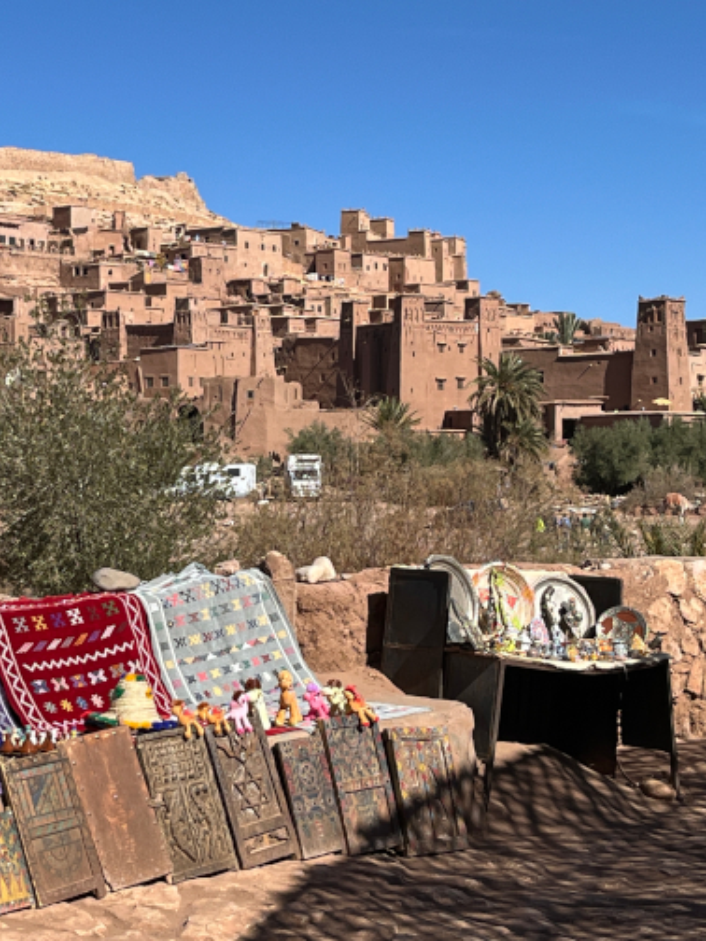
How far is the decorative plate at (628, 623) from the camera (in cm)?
784.8
